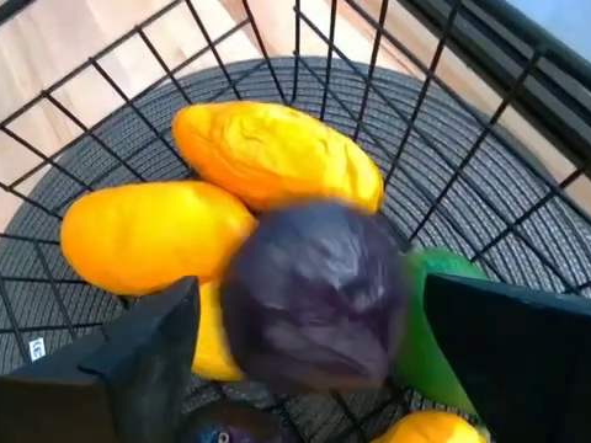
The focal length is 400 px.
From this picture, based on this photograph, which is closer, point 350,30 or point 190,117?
point 190,117

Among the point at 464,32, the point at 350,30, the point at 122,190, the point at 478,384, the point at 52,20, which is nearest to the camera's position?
the point at 478,384

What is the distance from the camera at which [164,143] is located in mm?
249

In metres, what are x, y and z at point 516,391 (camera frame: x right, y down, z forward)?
(0.040, 0.031, 0.074)

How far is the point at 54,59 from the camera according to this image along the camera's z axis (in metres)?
0.311

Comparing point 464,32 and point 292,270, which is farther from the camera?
point 464,32

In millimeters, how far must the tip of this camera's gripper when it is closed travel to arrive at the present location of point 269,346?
45

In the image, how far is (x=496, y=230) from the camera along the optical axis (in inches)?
8.55

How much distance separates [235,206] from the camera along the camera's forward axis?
0.199 m

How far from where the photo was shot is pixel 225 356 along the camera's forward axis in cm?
16.7

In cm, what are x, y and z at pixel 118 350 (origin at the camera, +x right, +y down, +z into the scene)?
(-2.9, 2.1, 6.4)

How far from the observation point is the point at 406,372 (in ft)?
0.557

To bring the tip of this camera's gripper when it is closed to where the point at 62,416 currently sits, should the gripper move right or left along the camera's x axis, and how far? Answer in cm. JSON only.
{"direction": "left", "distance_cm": 3.4}

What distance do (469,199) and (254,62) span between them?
168 millimetres

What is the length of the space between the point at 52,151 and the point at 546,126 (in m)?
0.322

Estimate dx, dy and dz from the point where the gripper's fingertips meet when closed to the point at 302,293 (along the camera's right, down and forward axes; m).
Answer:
(-0.003, 0.006, 0.031)

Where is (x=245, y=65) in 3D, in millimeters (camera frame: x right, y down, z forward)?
(-35, -109, 278)

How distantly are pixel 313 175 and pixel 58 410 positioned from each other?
0.150 metres

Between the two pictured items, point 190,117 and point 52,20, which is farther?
point 52,20

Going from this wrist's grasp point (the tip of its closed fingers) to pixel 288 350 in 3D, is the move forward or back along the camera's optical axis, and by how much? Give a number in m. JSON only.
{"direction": "forward", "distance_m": 0.030}

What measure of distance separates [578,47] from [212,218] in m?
0.232

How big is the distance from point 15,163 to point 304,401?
26.4cm

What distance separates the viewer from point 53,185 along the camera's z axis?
271 mm

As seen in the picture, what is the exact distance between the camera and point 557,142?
0.226m

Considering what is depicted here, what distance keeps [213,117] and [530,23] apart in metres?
0.140

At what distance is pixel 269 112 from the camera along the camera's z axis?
19.7 cm

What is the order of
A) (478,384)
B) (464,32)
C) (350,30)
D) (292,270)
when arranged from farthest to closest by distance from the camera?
(350,30)
(464,32)
(292,270)
(478,384)
